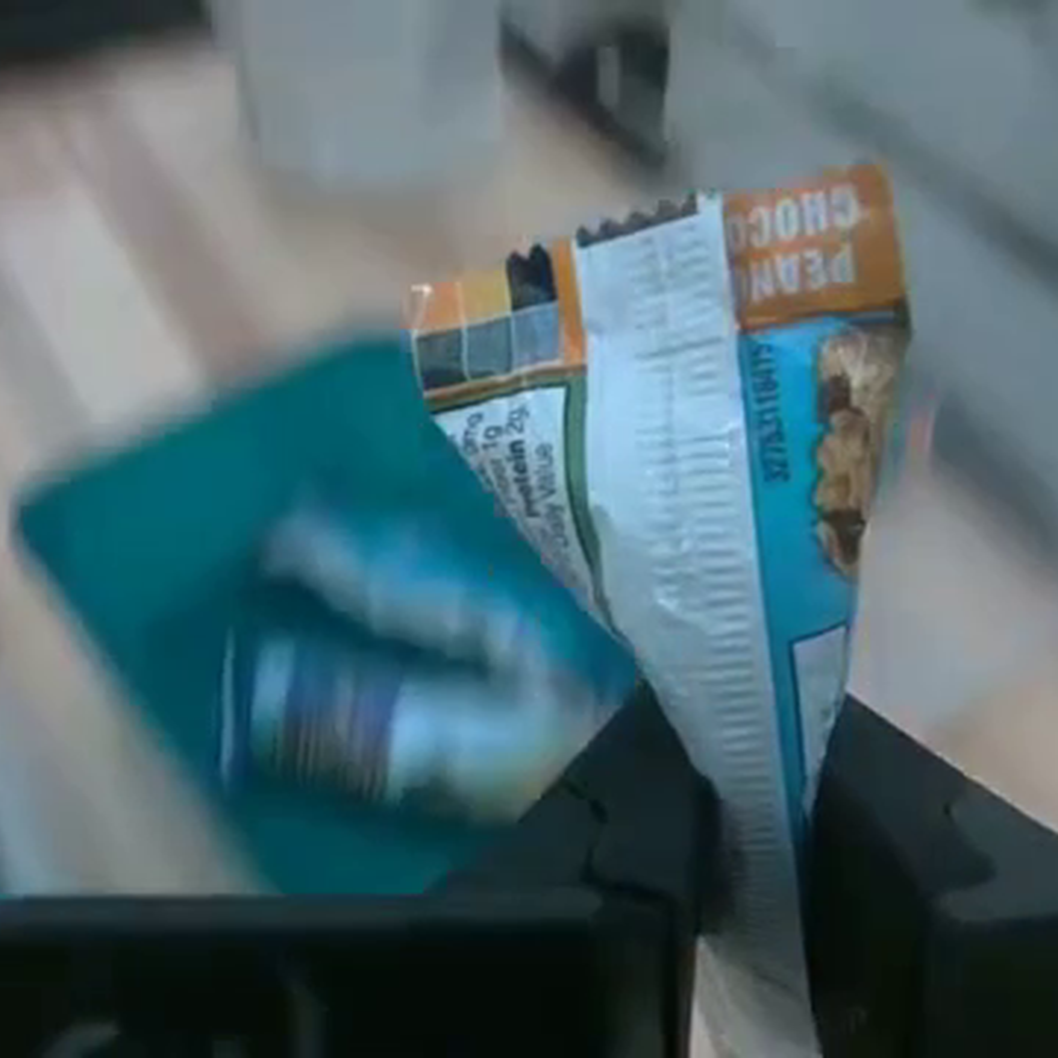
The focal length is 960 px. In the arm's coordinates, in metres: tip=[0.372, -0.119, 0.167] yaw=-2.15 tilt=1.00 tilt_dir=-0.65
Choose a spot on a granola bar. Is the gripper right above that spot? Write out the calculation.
Granola bar: at (695, 442)
Going straight down, the gripper lands at: (734, 698)
Offset right in the image ~ -0.011 m
Offset up in the image ~ 0.001 m
Image right, in the arm's axes = (cos(yaw), sin(yaw)) = (cos(-2.15), sin(-2.15)) = (-0.547, -0.837)
Image up, in the arm's axes = (-sin(yaw), cos(yaw)) = (0.837, -0.547)
Move = offset right * image right + offset up * image up = -0.011 * (-0.547, -0.837) + 0.001 * (0.837, -0.547) = (0.007, 0.009) m
Target = tip + move = (0.372, -0.119) + (0.007, 0.009) = (0.379, -0.110) m
Length of the move = sqrt(0.007**2 + 0.009**2) = 0.011 m
Lined up (within 0.02 m)? 0.011 < 0.02, so yes
